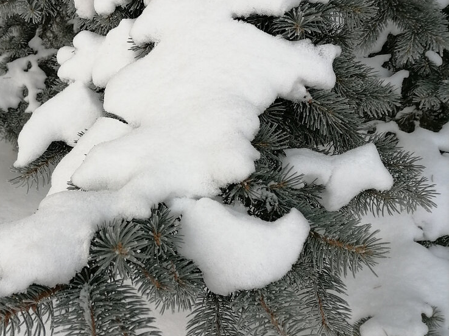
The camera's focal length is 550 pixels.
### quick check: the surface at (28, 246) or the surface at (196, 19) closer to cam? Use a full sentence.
Comparing the surface at (28, 246) and the surface at (196, 19), the smaller distance from the camera belongs to the surface at (28, 246).

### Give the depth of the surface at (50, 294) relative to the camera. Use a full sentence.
From the viewpoint of this photo, the surface at (50, 294) is 504 mm away.

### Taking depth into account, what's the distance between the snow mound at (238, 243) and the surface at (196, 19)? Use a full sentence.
The distance of the snow mound at (238, 243) from the surface at (196, 19) is about 282 mm.

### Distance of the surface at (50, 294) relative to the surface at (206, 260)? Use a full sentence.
The surface at (206, 260) and the surface at (50, 294) sit about 153 mm from each other.

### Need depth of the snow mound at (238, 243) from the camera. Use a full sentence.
Looking through the camera, the snow mound at (238, 243) is about 541 mm away.

